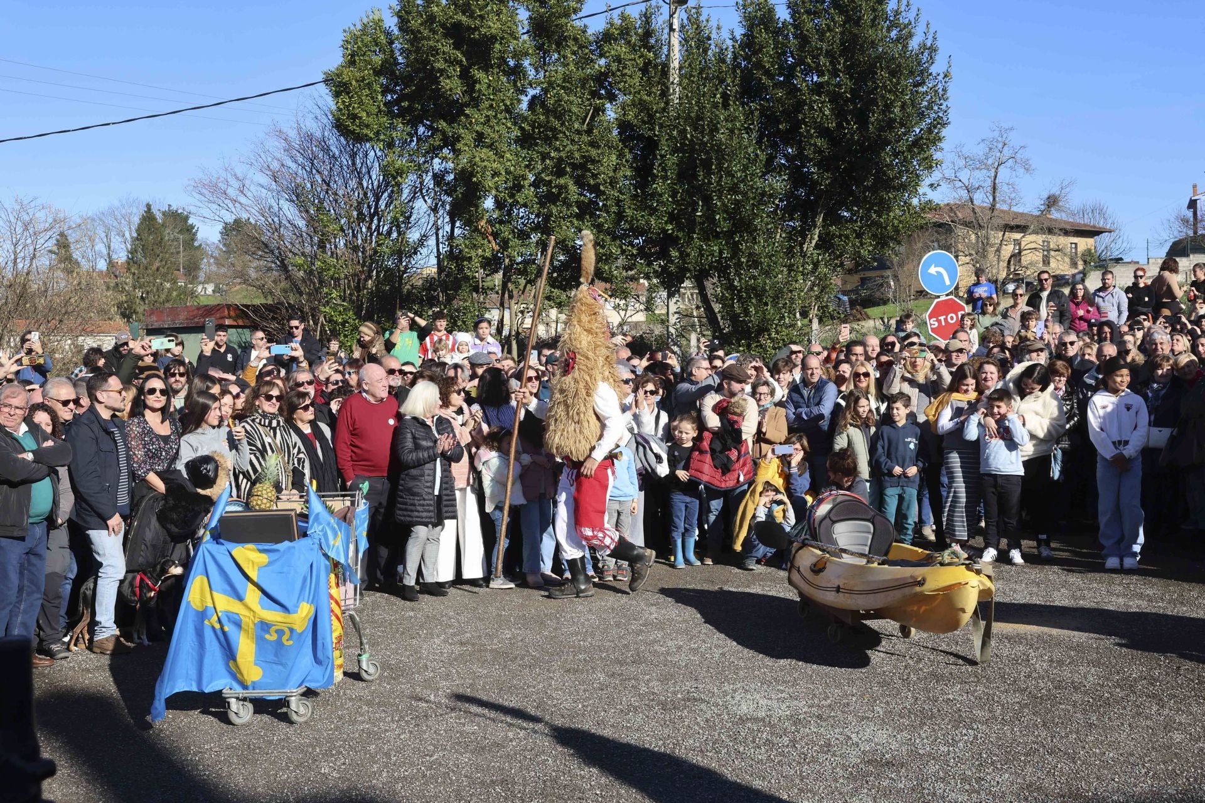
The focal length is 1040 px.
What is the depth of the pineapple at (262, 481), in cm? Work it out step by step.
Edge pixels: (275, 453), (258, 510)
Actual span: about 36.2 cm
Span in the image = sqrt((275 - 258)^2 + (510 - 453)^2) = 59 px
Depth = focal length * actual span / span in the image = 1040 * 36.2 / 59 = 638.1 cm
